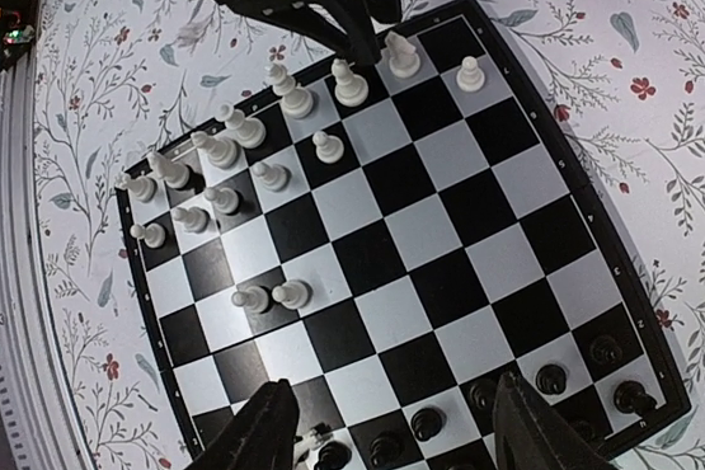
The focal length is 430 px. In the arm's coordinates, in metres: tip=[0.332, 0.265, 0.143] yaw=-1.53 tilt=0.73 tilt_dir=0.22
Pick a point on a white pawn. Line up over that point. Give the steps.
White pawn: at (352, 87)
Going straight down, the gripper lands at: (430, 346)
Offset right in the image ≈ -0.036 m
Offset up in the image ≈ 0.142 m
Image right, in the arm's axes = (cos(yaw), sin(yaw)) = (cos(-1.53), sin(-1.53)) = (0.041, -0.999)
Image up, in the arm's axes = (-sin(yaw), cos(yaw)) = (0.999, 0.041)
Move = offset right · image right + offset up · image up = -0.036 · (0.041, -0.999) + 0.142 · (0.999, 0.041) = (0.140, 0.042) m
Target = tip + move = (0.332, 0.265) + (0.140, 0.042) = (0.472, 0.307) m
Length of the move = √(0.140² + 0.042²) = 0.146 m
Lined up before moving (within 0.02 m)? 0.146 ≥ 0.02, so no
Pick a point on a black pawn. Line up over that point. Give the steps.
Black pawn: at (428, 422)
Going straight down, the gripper lands at: (430, 346)
Offset right in the image ≈ -0.001 m
Offset up in the image ≈ -0.039 m
Image right, in the arm's axes = (cos(yaw), sin(yaw)) = (cos(-1.53), sin(-1.53)) = (0.041, -0.999)
Image up, in the arm's axes = (-sin(yaw), cos(yaw)) = (0.999, 0.041)
Move = offset right · image right + offset up · image up = -0.001 · (0.041, -0.999) + (-0.039) · (0.999, 0.041) = (-0.039, -0.001) m
Target = tip + move = (0.332, 0.265) + (-0.039, -0.001) = (0.293, 0.264) m
Length of the move = √((-0.039)² + (-0.001)²) = 0.039 m
Lined up before moving (within 0.02 m)? 0.039 ≥ 0.02, so no
